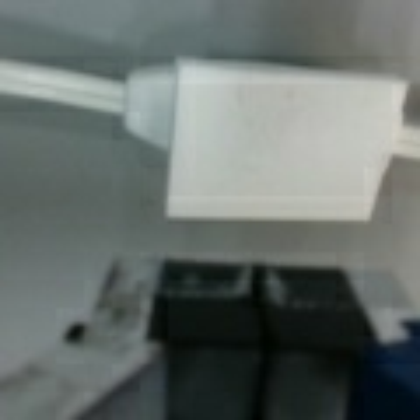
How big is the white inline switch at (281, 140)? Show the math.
Actual size ≈ 4.8 cm
Endpoints: (155, 140), (397, 140)
Size in pixels = 397 − 155 = 242 px
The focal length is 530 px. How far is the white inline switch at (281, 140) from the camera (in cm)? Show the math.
Distance = focal length × actual size ÷ size in pixels = 530 × 4.8 ÷ 242 = 10.5 cm
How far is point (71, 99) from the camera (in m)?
0.113
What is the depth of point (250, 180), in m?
0.106
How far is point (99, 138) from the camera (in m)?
0.128
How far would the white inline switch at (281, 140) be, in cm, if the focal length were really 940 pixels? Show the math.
Distance = focal length × actual size ÷ size in pixels = 940 × 4.8 ÷ 242 = 18.6 cm
